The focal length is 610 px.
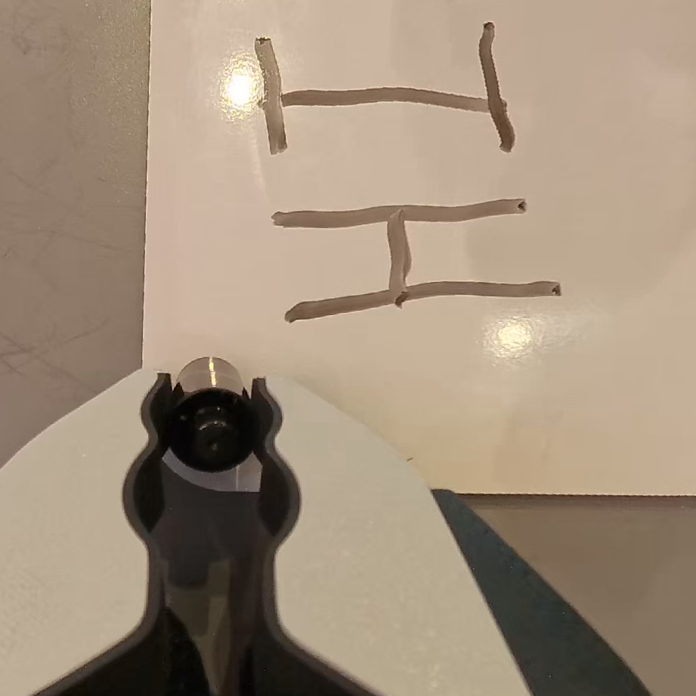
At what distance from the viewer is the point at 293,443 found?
0.101 m

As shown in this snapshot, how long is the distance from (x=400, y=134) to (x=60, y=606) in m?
0.153

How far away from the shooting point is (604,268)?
18.5cm

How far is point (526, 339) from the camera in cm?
17.2

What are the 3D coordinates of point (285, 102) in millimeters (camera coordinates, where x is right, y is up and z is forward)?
(-19, 65, 175)

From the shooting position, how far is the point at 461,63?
0.634ft

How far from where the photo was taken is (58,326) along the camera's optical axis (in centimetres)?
13.9

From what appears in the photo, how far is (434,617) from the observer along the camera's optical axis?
0.241ft

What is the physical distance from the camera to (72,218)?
149mm

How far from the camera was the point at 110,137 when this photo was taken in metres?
0.158

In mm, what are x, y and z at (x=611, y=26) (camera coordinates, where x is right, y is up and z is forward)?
(70, 89, 211)

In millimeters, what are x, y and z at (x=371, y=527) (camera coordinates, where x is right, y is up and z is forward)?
(3, -26, 86)

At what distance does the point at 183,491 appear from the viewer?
0.444 feet

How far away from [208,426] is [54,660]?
0.057 metres
